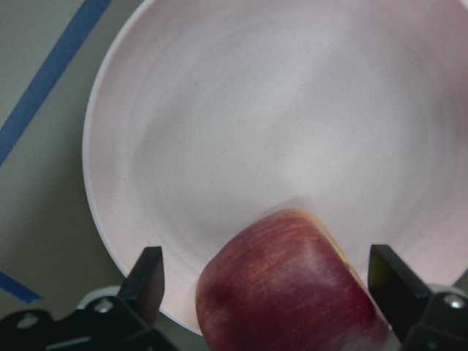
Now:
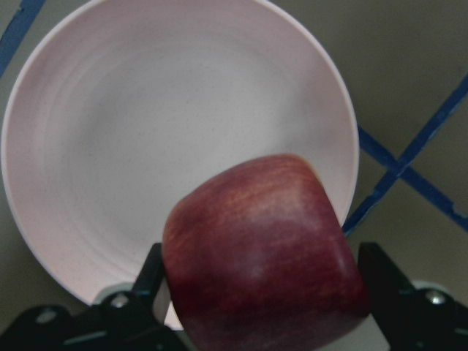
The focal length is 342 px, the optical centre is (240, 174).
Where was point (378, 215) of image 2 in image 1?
out of view
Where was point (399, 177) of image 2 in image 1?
out of view
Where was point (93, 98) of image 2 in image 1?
[189, 75]
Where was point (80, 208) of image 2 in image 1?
[159, 202]
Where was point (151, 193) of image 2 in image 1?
[241, 192]
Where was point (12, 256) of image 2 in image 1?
[77, 247]
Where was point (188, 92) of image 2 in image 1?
[300, 76]
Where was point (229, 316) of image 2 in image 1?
moved
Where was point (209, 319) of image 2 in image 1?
moved
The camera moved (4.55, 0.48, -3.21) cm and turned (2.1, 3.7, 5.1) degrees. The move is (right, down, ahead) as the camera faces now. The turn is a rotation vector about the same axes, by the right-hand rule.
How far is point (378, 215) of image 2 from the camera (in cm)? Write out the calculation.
In image 1: out of view, so can't triangulate
Depth ≈ 24.0 cm
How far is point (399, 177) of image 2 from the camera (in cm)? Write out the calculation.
In image 1: out of view, so can't triangulate
Depth ≈ 23.4 cm
